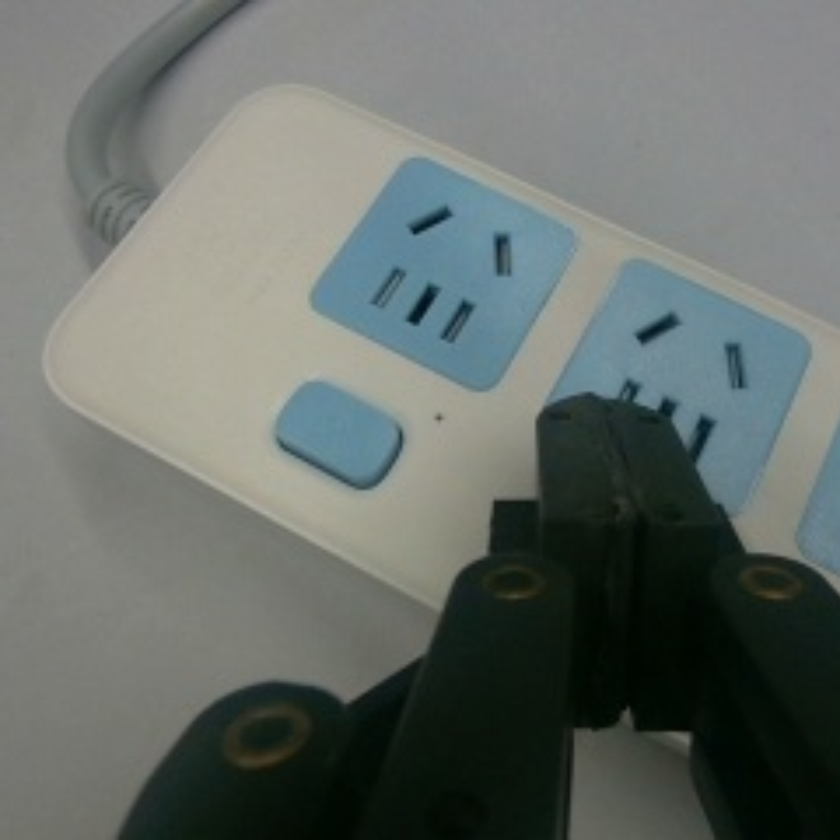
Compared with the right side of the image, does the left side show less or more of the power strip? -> More
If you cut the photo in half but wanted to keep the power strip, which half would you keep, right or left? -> Left
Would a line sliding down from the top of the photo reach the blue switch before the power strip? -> No
